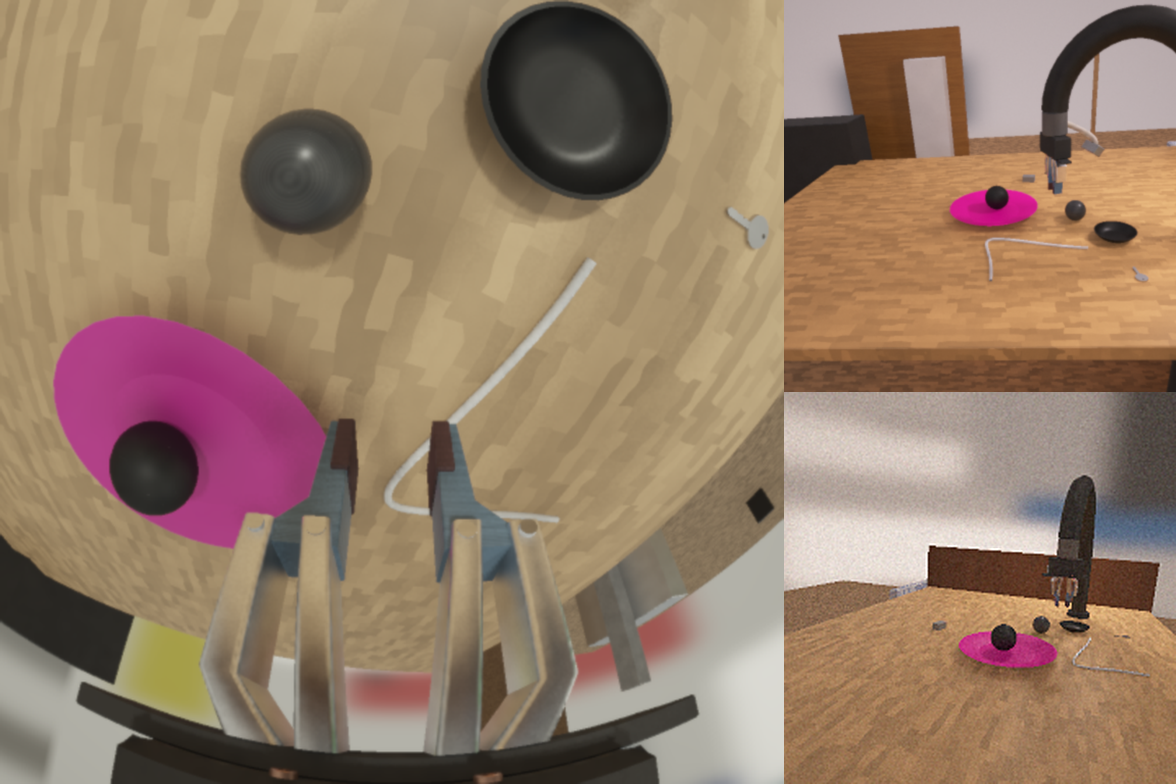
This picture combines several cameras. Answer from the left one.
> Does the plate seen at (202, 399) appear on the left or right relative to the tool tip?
left
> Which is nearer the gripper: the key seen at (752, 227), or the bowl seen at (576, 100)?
bowl
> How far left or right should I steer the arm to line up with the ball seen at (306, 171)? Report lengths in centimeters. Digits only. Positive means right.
-3.2
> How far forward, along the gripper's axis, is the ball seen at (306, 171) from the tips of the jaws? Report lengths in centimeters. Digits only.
5.6
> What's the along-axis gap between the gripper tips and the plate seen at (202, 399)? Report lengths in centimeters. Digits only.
10.4
